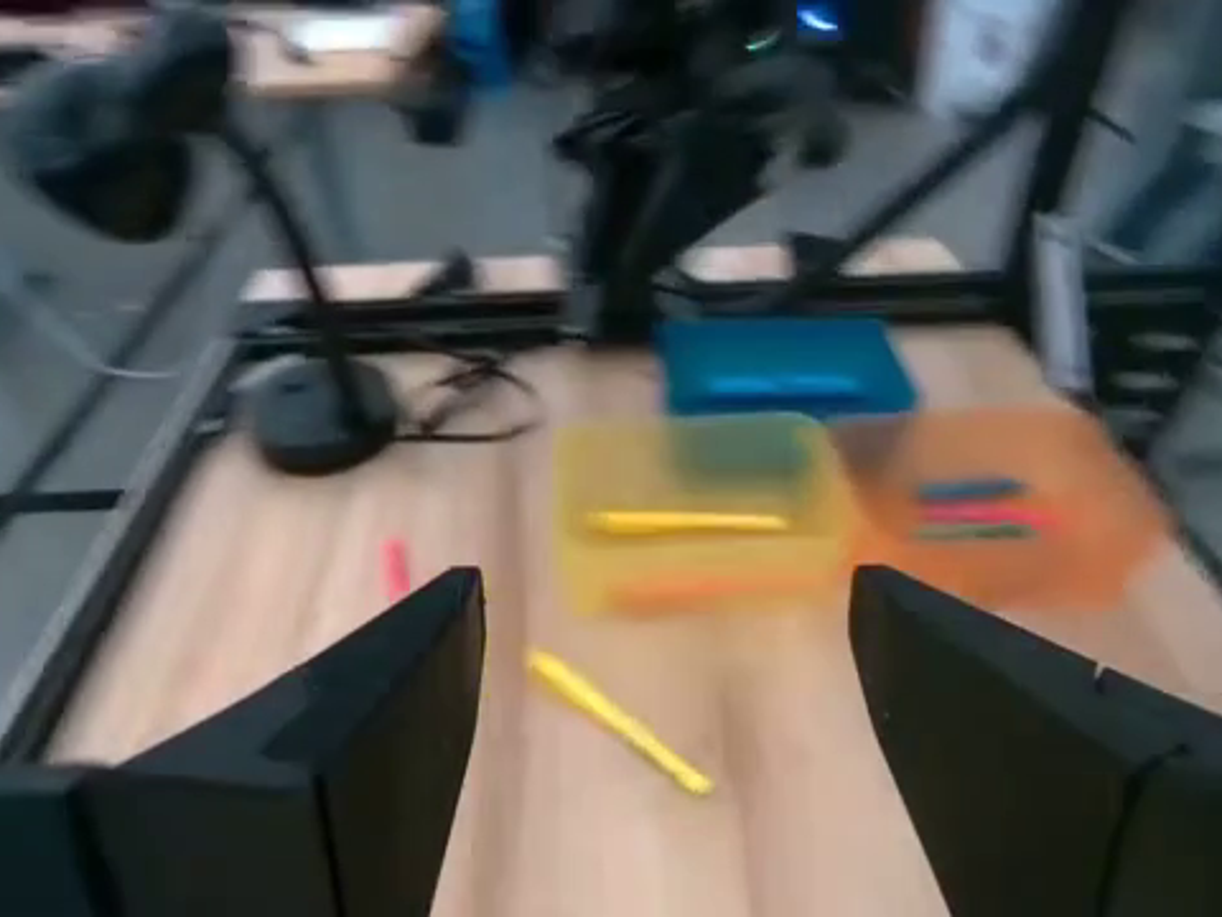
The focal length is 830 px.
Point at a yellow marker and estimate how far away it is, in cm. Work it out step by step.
Pixel: (546, 663)
Endpoints: (527, 653), (711, 791)
Size in pixels = √((711 - 527)² + (791 - 653)²) = 230 px
Physical size ≈ 13.4 cm
Depth = focal length · physical size / size in pixels = 830 · 13.4 / 230 = 48.4 cm
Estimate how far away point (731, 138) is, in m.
0.394
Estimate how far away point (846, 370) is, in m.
0.678
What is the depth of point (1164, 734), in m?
0.063
